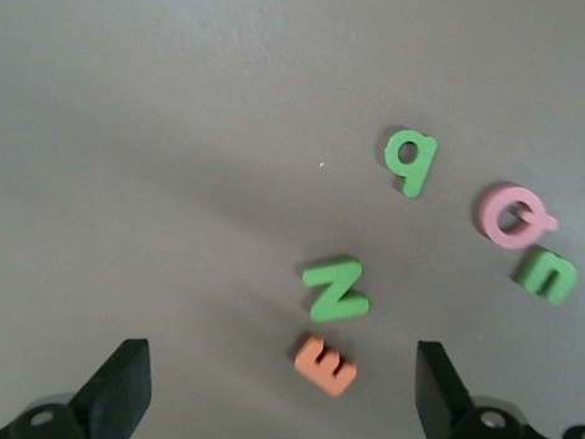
Test: the pink letter near 538,221 width greater than 7 centimetres?
no

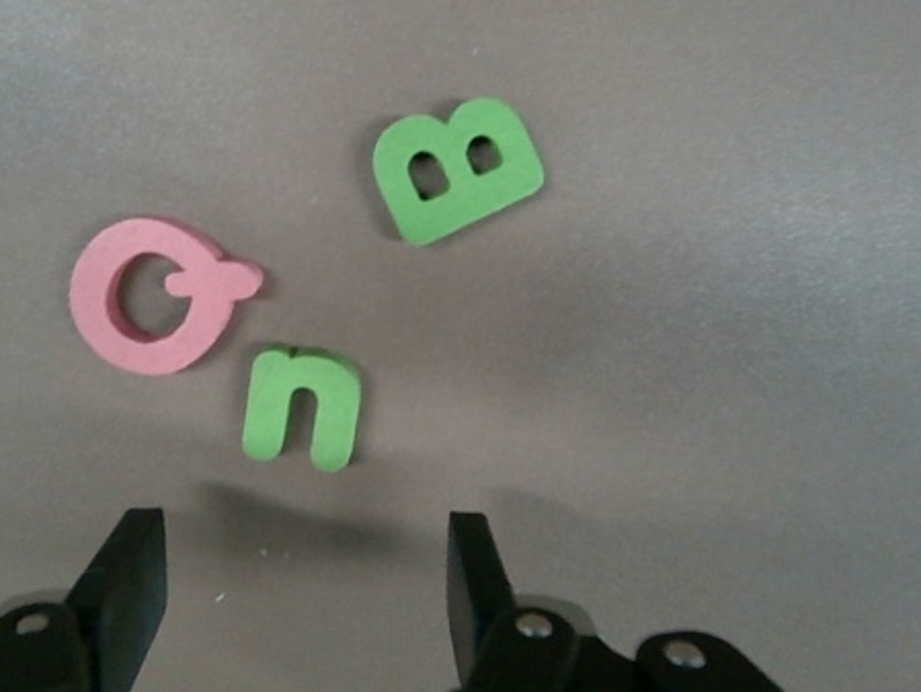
Test: the green letter near 476,196 width greater than 6 centimetres?
no

